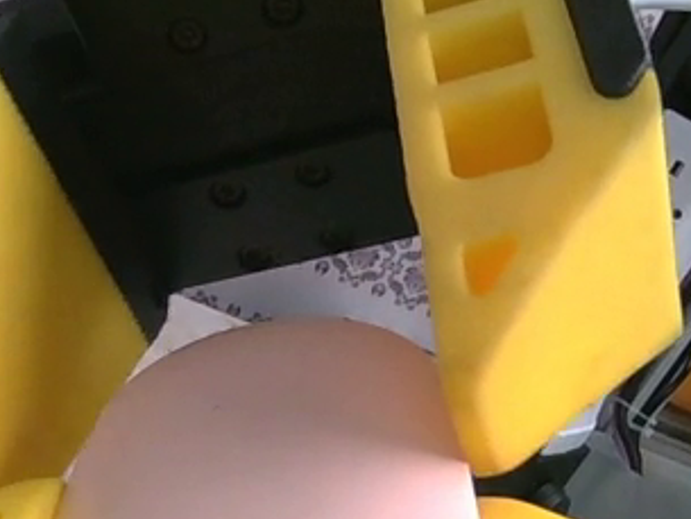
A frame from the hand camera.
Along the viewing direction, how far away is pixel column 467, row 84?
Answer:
0.096m
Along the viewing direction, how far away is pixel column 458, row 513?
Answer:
0.079m
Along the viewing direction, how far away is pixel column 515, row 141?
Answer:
0.098m
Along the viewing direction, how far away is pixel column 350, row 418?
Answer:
0.089m
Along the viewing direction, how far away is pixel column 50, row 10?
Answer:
0.147m
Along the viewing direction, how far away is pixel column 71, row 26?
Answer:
0.145m
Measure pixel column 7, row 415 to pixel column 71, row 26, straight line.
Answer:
0.072m
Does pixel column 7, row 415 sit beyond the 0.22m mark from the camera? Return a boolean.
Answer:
false
